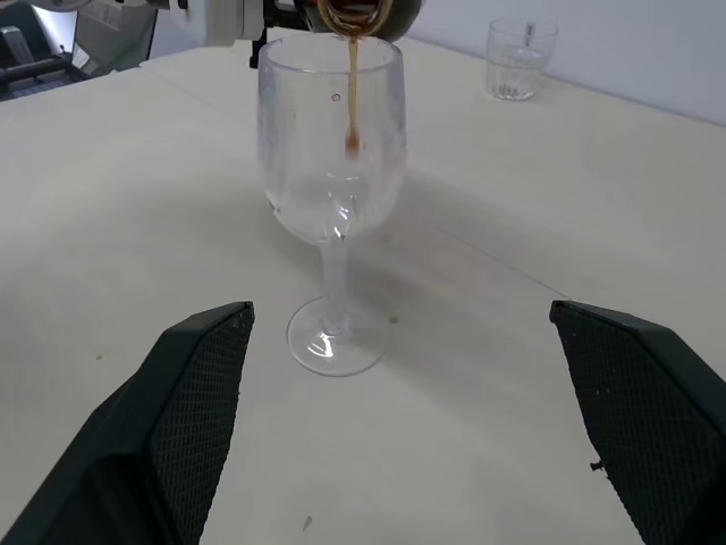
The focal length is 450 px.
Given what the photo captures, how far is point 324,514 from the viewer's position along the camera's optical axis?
215 millimetres

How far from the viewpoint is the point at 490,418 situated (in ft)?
0.840

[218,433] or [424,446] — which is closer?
[218,433]

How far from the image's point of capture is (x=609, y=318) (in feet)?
0.271

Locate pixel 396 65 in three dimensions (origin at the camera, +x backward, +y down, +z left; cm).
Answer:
(-18.6, -8.8, -1.6)

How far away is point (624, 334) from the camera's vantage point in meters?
0.077

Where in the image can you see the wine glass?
(330, 170)

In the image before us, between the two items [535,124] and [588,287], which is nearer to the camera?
[588,287]

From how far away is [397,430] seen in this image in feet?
0.822

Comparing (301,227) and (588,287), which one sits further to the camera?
(588,287)

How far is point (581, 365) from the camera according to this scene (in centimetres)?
9.0

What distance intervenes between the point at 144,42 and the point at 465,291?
0.837 m

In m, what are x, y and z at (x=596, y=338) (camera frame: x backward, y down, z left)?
(-0.085, 0.013, -0.046)

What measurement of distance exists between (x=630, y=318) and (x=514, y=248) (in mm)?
295

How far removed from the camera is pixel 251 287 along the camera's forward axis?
13.03 inches

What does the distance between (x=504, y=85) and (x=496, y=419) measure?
1.492 feet

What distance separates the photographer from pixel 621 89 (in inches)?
22.28

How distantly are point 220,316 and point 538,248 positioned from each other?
331mm
